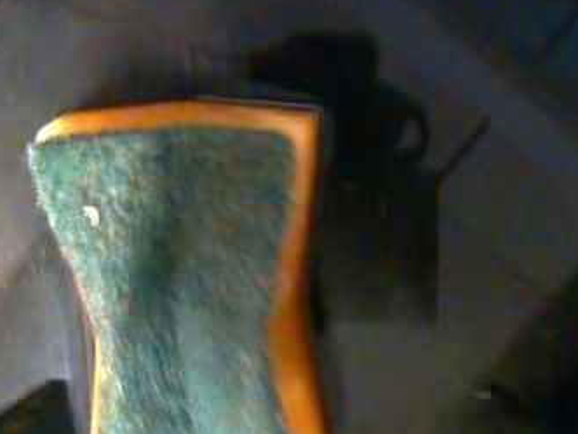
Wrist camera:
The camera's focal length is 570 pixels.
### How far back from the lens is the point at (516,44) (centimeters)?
12.7 cm.

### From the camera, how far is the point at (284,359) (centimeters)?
11.4 cm.

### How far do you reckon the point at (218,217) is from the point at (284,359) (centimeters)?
3.2 cm.

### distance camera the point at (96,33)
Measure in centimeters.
12.8 cm.

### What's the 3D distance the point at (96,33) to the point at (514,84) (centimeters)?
9.6 cm.

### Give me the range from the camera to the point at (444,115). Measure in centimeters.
13.1 cm.

